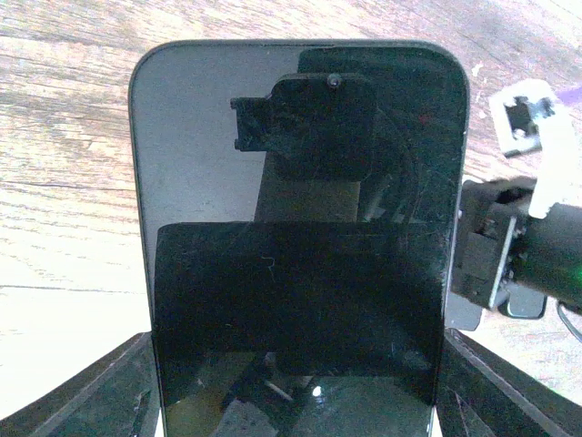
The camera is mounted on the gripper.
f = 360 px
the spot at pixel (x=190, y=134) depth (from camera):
7.4 cm
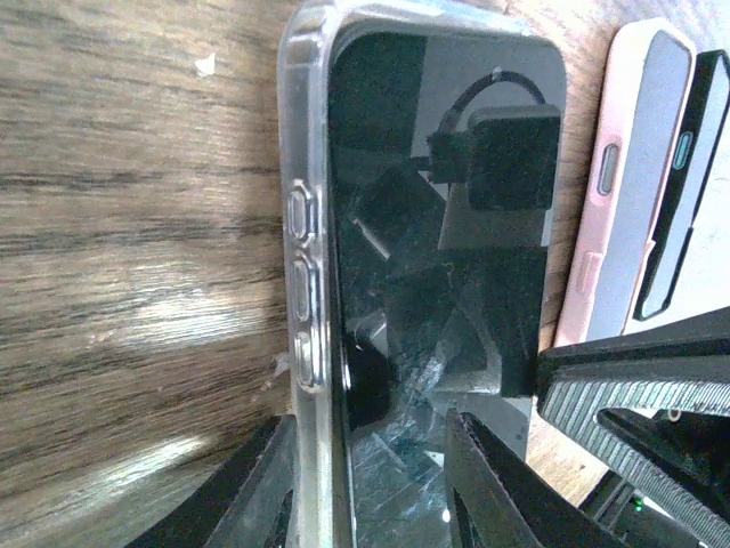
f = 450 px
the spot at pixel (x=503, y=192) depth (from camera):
10.6 cm
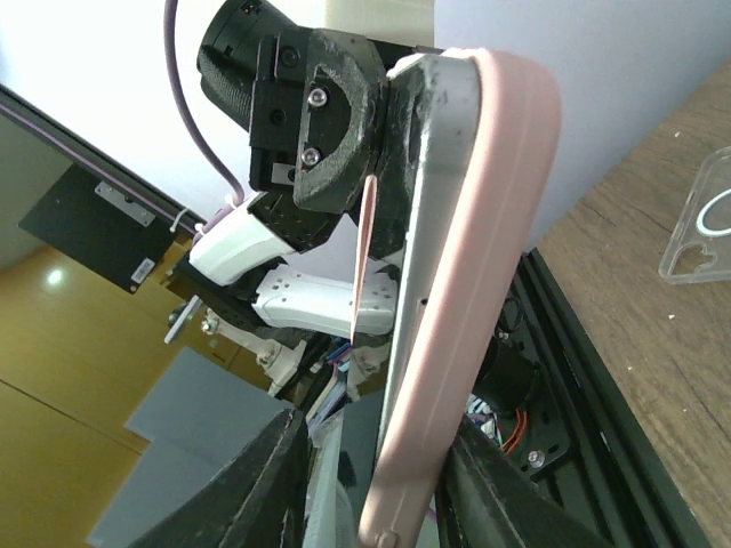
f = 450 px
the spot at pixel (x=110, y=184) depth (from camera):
73.1 cm
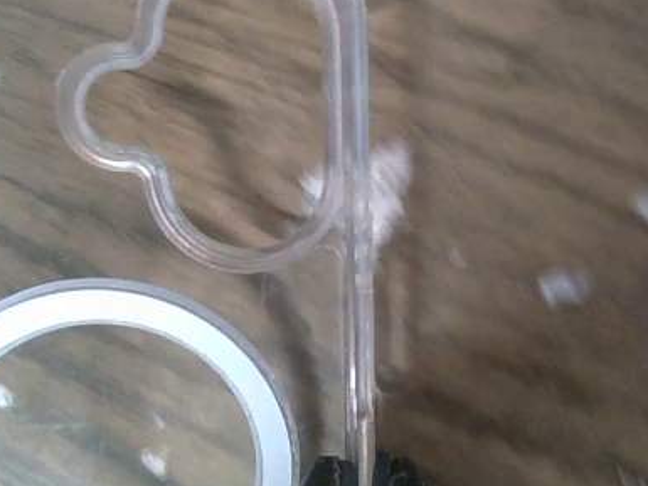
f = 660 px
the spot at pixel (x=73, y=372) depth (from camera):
11.5 cm
